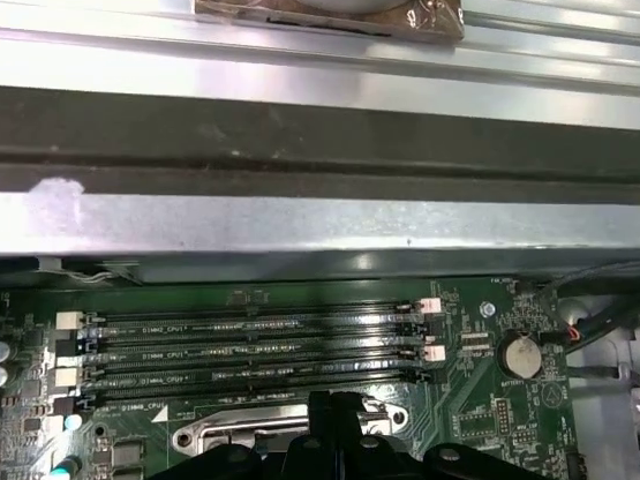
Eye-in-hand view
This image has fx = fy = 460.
Depth-wise, the spot at pixel x=247, y=419 or the spot at pixel x=573, y=172: which comes first?
=> spot at pixel x=573, y=172
the spot at pixel x=371, y=291 vs the case wall at x=284, y=220, which is further away
=> spot at pixel x=371, y=291
Based on this photo, what's the distance between the case wall at x=284, y=220 and the spot at pixel x=371, y=291 (cm)?
=> 16.2
The spot at pixel x=577, y=193 closer than the spot at pixel x=281, y=403? True or false?
=> true
